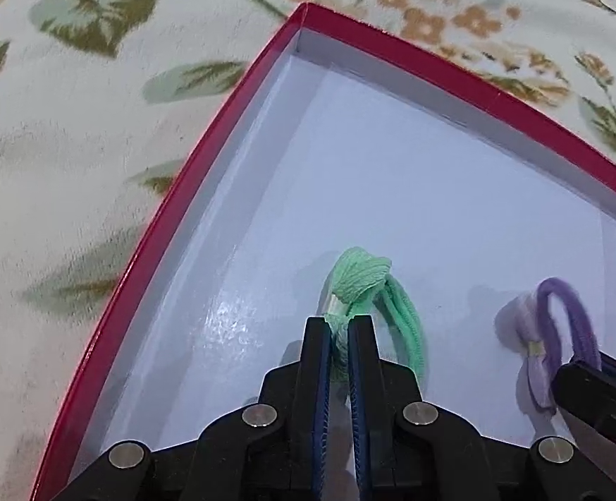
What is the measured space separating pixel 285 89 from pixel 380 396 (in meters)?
0.136

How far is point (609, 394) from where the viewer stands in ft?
0.370

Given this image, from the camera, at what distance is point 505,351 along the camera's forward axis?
0.503ft

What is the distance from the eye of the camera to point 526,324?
0.153 metres

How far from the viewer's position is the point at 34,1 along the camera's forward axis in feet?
0.616

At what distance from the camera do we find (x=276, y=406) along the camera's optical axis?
0.287ft

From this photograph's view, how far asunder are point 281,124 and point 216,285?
0.234 feet

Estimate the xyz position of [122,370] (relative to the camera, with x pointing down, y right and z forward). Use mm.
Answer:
(35, -54, 114)

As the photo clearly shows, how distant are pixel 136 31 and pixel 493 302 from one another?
21.4 centimetres

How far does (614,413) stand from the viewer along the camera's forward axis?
10.9 cm

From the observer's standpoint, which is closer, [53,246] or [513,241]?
[53,246]

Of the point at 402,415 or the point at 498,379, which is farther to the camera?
the point at 498,379

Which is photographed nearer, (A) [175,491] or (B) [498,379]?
(A) [175,491]

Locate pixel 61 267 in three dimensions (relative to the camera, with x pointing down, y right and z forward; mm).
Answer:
(7, -87, 135)

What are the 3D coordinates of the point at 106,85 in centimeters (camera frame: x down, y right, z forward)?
(-7.5, -9.6, 17.8)

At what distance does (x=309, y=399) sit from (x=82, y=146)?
0.141 metres

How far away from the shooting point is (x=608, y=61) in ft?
0.859

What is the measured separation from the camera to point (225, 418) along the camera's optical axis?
0.081 m

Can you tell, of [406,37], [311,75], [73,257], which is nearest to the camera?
[73,257]

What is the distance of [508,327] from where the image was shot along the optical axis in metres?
0.158

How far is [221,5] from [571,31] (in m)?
0.262

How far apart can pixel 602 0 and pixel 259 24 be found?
1.118ft

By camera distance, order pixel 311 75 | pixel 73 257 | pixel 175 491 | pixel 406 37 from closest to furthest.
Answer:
1. pixel 175 491
2. pixel 73 257
3. pixel 311 75
4. pixel 406 37
